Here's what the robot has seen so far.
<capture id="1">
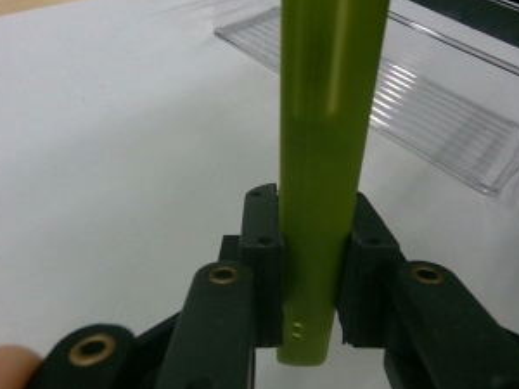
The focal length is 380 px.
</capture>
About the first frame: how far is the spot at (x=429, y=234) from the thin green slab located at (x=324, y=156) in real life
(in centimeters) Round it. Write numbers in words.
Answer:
sixteen centimetres
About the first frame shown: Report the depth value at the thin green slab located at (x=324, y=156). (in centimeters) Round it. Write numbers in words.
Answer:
seven centimetres
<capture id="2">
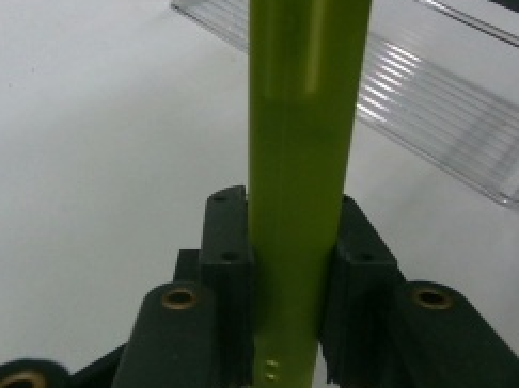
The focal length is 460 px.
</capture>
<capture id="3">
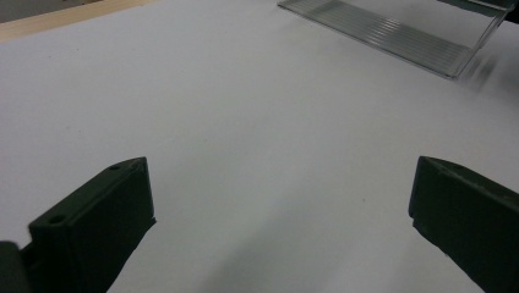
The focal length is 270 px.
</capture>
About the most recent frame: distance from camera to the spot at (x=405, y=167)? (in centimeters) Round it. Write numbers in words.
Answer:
twenty centimetres
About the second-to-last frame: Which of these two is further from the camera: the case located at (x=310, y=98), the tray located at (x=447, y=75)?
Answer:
the tray
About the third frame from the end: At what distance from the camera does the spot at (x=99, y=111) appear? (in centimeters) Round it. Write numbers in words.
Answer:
twenty-four centimetres
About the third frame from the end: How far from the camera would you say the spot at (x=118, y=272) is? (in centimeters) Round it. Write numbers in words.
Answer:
seventeen centimetres
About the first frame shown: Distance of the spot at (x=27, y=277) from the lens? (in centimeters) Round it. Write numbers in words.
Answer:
sixteen centimetres
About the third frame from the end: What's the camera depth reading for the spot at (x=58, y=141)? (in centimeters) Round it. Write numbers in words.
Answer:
twenty-two centimetres
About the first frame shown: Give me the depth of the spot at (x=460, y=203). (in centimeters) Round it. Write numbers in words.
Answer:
twenty-three centimetres
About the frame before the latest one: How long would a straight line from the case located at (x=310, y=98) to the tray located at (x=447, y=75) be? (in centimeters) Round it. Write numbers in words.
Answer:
twenty-eight centimetres
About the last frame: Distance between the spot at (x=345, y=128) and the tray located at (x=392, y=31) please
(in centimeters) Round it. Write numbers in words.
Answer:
twenty-two centimetres
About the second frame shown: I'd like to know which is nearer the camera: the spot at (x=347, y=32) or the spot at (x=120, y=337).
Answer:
the spot at (x=347, y=32)
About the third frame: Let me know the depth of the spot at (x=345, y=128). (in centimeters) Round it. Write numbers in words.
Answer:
twenty-three centimetres
